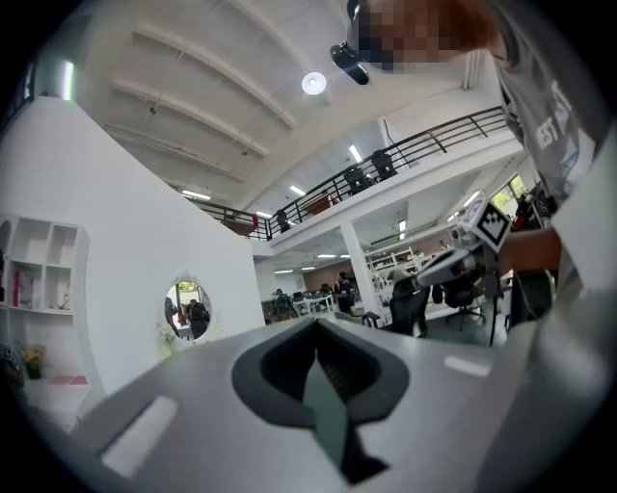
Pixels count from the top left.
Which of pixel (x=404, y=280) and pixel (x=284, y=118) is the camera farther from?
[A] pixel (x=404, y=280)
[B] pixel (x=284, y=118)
B
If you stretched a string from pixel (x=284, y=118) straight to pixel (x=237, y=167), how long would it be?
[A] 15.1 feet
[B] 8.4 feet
B
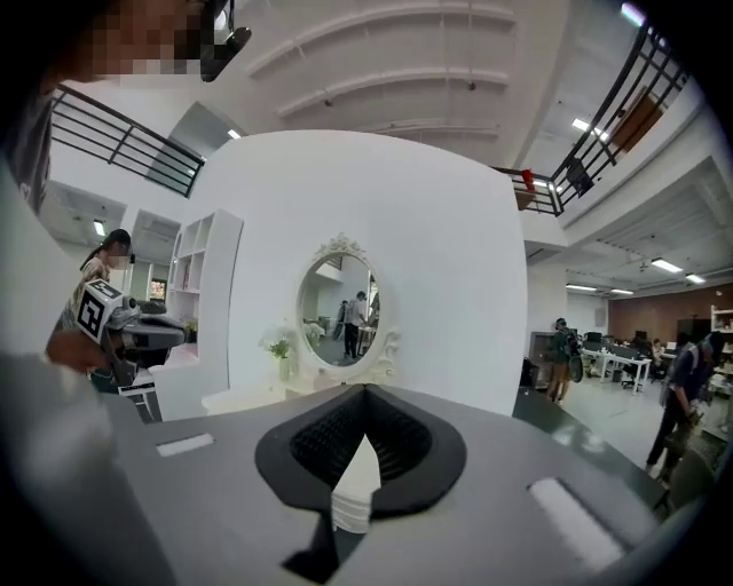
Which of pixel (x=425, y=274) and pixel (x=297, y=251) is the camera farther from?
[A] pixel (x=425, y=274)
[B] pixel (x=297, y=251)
B
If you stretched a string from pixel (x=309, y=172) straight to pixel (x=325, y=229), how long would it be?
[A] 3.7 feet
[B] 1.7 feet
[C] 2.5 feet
B
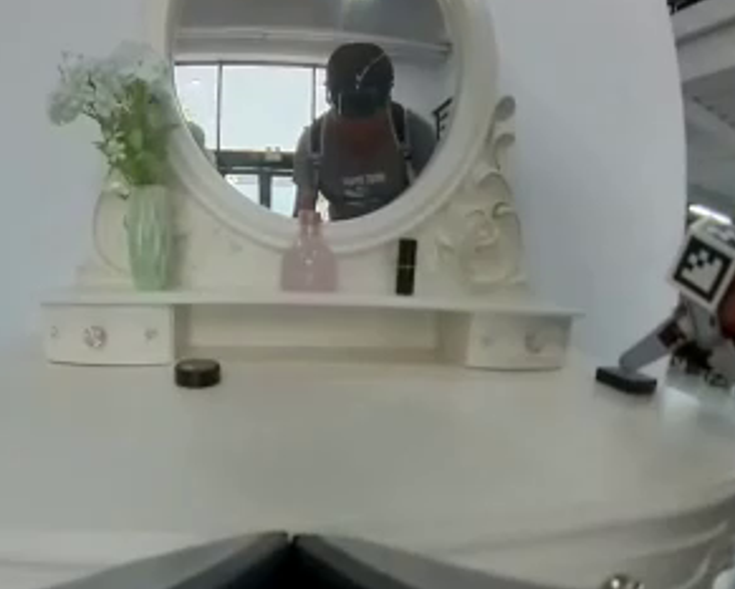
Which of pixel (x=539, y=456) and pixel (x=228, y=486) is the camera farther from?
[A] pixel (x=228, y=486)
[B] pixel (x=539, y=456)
B
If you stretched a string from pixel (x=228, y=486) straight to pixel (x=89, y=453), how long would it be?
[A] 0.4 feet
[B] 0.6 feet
A
